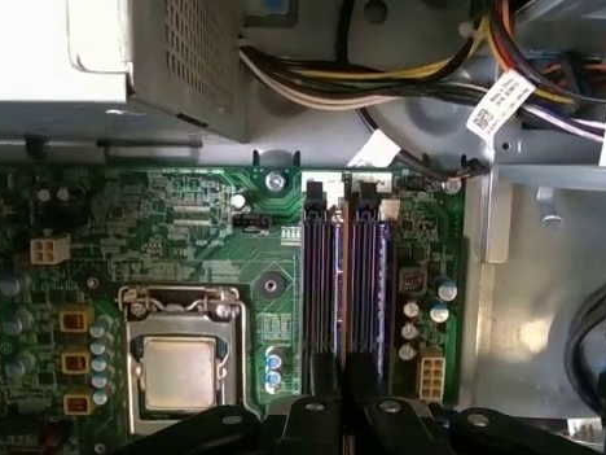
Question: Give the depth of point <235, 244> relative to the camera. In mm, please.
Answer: Around 213 mm

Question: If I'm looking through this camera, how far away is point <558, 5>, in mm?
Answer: Around 144 mm

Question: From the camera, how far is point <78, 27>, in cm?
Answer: Around 6.5 cm

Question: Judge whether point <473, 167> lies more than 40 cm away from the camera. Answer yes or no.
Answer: No

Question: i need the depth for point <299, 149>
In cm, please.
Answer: Around 21.8 cm

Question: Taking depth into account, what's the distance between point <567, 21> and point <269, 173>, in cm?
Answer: Around 11.6 cm

